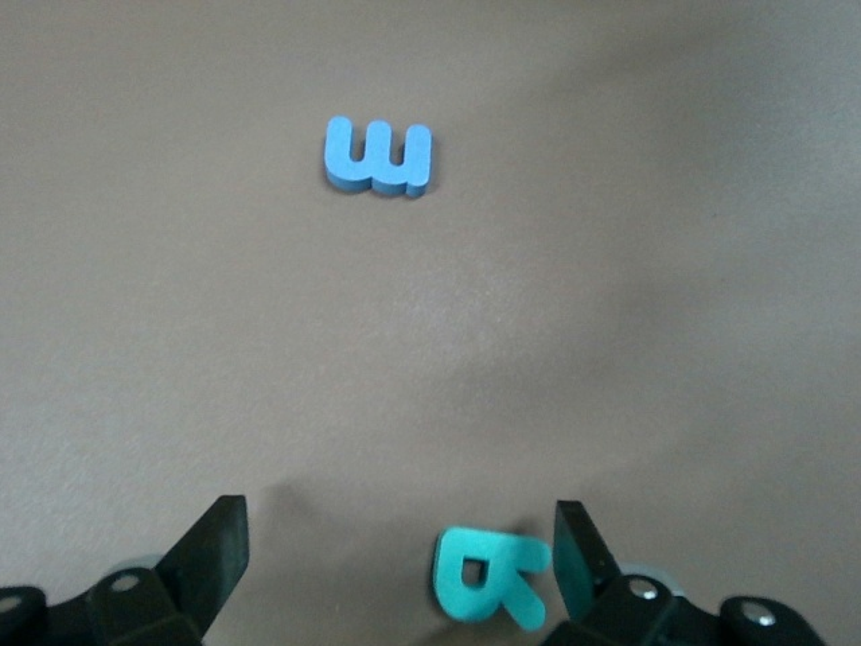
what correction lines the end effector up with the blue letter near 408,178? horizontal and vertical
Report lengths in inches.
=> right 0.0 inches, then up 4.4 inches
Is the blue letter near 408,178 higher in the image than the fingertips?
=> yes
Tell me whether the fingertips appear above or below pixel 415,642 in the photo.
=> above
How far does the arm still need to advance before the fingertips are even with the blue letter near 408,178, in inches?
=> about 0.9 inches
